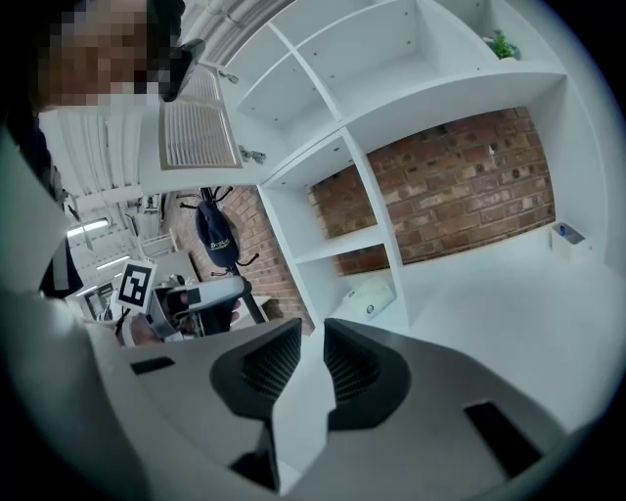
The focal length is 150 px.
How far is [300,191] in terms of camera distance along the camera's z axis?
1.878 feet

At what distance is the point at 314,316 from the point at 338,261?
27.8 cm

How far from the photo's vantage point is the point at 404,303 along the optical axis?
323mm

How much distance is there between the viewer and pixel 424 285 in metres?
0.377

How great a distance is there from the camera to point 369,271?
2.040ft

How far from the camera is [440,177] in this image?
0.377 meters

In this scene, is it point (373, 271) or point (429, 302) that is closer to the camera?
point (429, 302)

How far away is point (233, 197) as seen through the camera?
2.991 feet

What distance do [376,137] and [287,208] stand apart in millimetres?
365

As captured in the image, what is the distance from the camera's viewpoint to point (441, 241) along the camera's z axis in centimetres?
43.8

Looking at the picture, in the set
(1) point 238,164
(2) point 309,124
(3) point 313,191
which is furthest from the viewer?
(3) point 313,191

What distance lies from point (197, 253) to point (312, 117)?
5.865 feet

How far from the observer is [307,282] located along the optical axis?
48.8cm

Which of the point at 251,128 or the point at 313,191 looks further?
the point at 313,191

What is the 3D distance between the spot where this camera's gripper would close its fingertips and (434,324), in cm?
34.5

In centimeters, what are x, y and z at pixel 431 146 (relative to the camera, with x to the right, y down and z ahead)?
(39.0, -34.4, 35.5)

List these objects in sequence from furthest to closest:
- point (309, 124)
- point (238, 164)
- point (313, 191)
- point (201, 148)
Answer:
point (313, 191), point (309, 124), point (238, 164), point (201, 148)

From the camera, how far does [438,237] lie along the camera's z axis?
0.440 meters

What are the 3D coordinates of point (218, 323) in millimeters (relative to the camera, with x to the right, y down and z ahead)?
(-141, 108, 182)

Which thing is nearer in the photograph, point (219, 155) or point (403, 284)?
point (219, 155)

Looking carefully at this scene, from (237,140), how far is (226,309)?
0.496 m

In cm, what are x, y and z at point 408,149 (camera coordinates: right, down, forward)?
(32.2, -34.5, 40.0)

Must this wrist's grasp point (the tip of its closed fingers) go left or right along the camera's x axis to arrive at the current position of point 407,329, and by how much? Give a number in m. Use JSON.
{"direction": "right", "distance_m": 0.231}

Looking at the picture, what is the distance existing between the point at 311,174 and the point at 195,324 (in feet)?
1.656

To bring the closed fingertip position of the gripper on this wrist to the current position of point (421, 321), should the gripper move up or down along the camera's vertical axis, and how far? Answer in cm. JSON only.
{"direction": "down", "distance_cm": 12.1}

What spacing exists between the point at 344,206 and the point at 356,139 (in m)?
0.309

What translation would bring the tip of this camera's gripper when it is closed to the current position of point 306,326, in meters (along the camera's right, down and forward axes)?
(-0.047, 0.479, 0.855)
